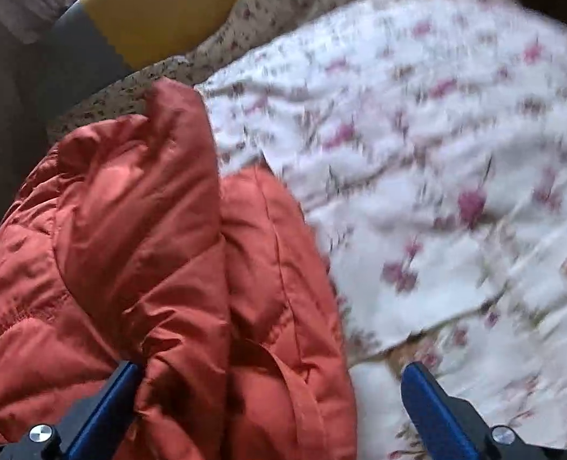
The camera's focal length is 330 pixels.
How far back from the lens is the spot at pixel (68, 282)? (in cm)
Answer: roughly 12.1 centimeters
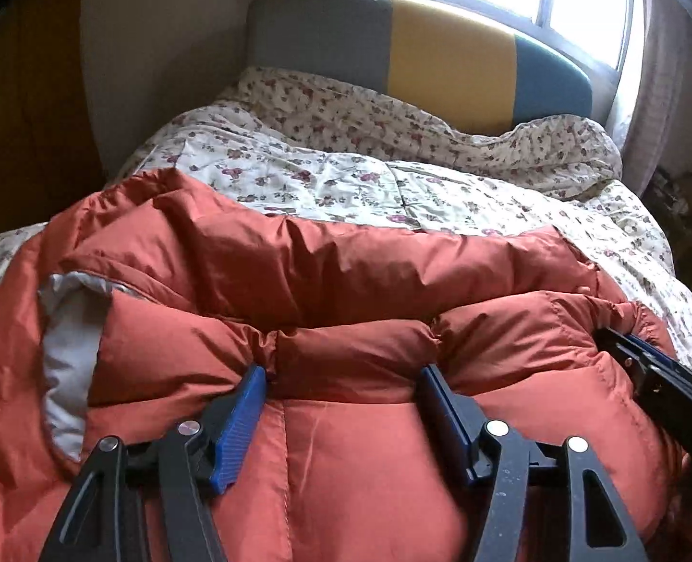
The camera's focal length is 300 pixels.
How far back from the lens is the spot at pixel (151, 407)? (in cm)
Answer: roughly 7.6 centimeters
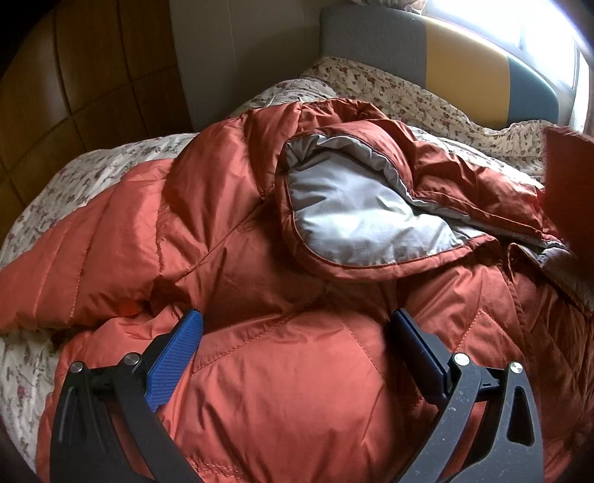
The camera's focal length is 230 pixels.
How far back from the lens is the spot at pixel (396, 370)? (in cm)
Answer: roughly 8.5 centimeters
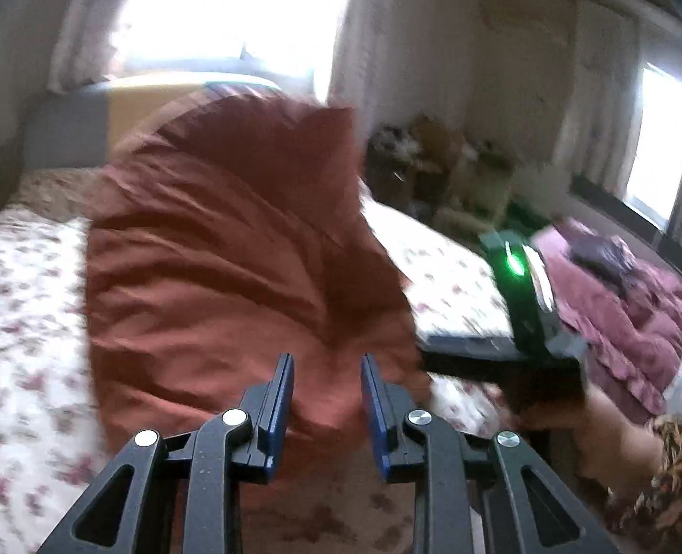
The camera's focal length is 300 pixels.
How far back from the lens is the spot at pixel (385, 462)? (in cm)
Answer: roughly 6.6 centimeters
